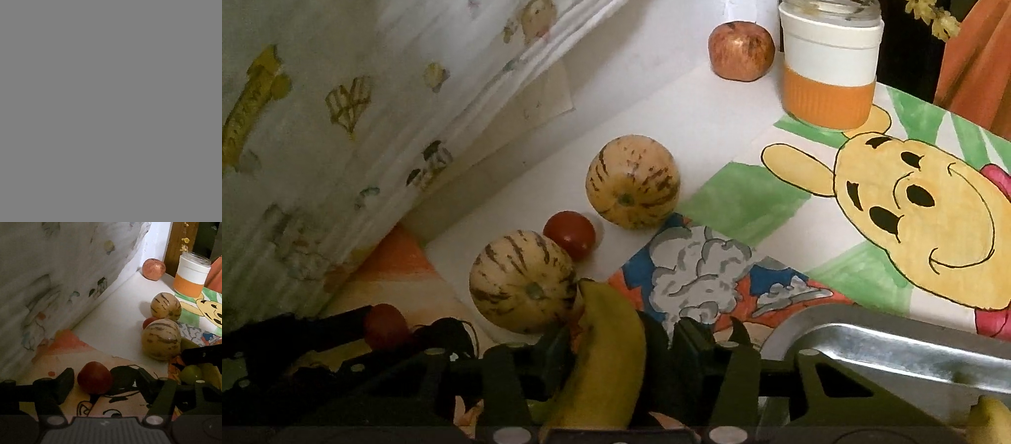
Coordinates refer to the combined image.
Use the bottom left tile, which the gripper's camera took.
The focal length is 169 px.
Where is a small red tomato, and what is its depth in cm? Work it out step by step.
Position in the image: (95, 380)
Opposite edges: (85, 392), (106, 367)
Size in pixels = √((106 − 85)² + (392 − 367)²) = 33 px
True size ≈ 3.1 cm
Depth = focal length × true size / size in pixels = 169 × 3.1 / 33 = 15.9 cm
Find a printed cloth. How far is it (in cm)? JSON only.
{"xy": [12, 264], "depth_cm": 7.1}
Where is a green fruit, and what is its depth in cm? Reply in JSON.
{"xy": [191, 373], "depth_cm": 16.8}
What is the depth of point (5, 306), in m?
0.079
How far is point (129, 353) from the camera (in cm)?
20.8
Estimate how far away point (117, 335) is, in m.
0.232
